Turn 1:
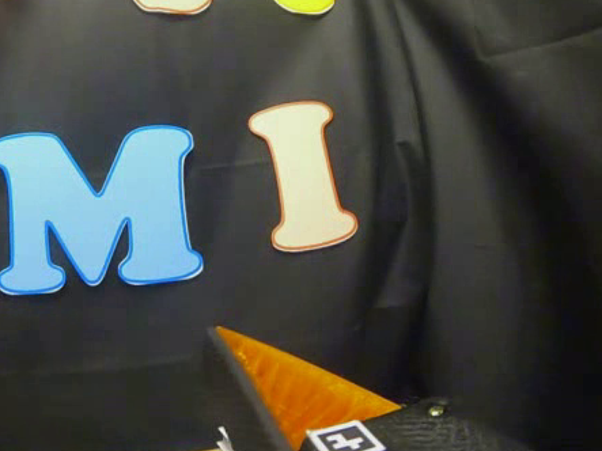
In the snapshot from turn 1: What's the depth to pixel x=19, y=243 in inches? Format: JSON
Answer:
{"answer_in": 22.4}
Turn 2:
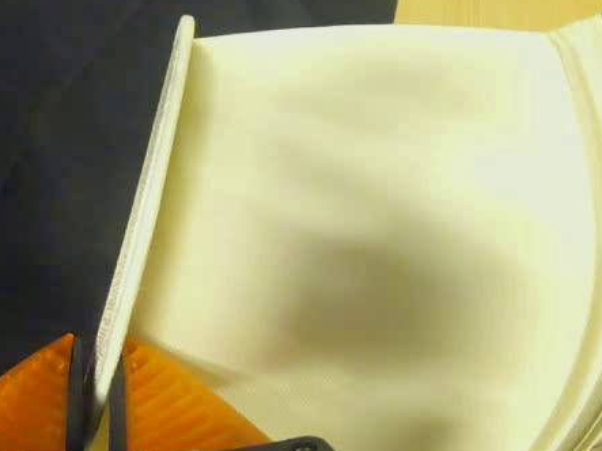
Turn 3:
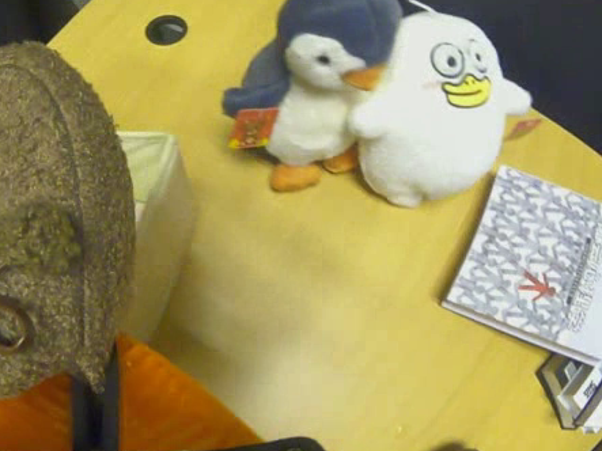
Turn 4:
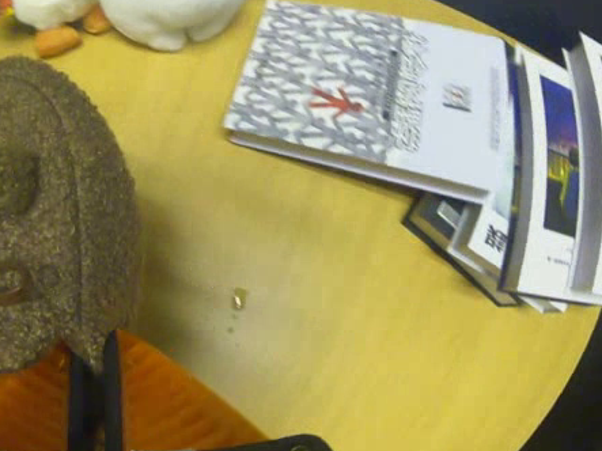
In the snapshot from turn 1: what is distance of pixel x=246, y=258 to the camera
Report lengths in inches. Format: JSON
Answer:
{"answer_in": 29.6}
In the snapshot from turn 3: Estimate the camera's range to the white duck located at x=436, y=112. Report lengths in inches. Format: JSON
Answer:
{"answer_in": 14.1}
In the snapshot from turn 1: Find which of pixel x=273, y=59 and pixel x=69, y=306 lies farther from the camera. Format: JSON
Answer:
{"answer": "pixel x=273, y=59"}
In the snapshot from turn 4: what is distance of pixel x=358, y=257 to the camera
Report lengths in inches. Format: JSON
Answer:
{"answer_in": 15.8}
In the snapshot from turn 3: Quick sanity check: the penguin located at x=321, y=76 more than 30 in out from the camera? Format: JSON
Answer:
{"answer": false}
